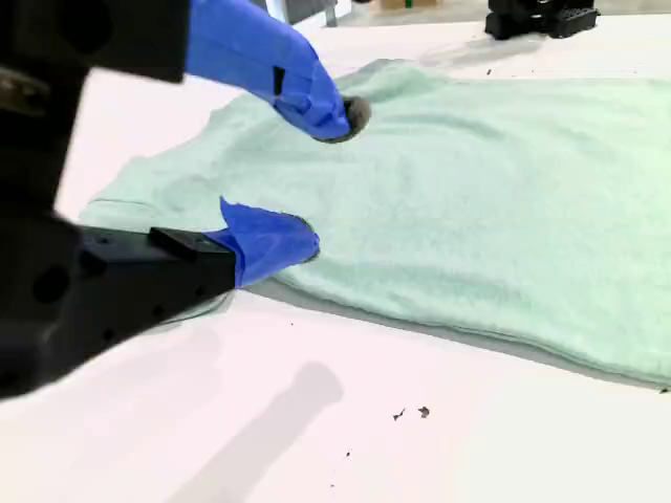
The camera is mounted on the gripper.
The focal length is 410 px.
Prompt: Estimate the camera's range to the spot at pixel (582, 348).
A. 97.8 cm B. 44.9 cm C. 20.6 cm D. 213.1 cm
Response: C.

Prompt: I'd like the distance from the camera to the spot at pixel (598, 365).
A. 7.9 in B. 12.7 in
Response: A.

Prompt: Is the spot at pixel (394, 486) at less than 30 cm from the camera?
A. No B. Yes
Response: B.

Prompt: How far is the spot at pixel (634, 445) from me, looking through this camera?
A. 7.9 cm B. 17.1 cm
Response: B.

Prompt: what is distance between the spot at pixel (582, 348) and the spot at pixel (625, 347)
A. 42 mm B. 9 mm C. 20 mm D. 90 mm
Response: C.

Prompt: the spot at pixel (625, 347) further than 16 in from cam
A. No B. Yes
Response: A.

